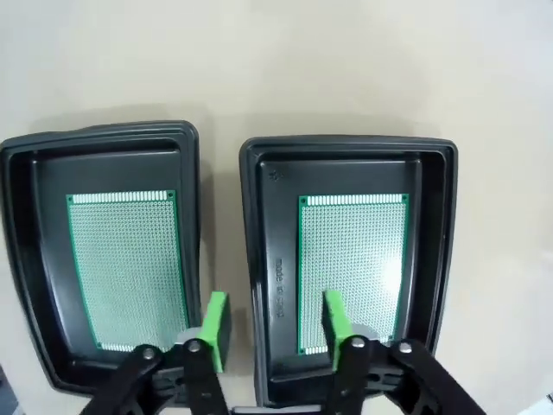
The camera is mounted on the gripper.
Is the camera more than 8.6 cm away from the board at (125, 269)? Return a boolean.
true
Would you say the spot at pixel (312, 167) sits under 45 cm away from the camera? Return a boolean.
true
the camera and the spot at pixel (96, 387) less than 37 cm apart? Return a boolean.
true
